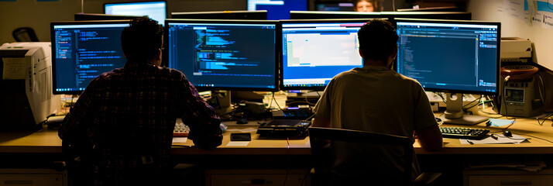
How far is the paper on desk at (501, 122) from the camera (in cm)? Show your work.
Edge pixels: (488, 120), (514, 121)
Physical span ~ 12.9 cm
Span in the image = sqrt((514 - 488)**2 + (121 - 120)**2) = 26 px
Focal length ~ 520 px
Depth = focal length * physical span / span in the image = 520 * 12.9 / 26 = 258.0 cm
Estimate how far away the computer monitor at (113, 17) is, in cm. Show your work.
Edge pixels: (74, 17), (142, 17)
Physical span ~ 40.2 cm
Span in the image = 142 - 74 = 68 px
Depth = focal length * physical span / span in the image = 520 * 40.2 / 68 = 307.4 cm
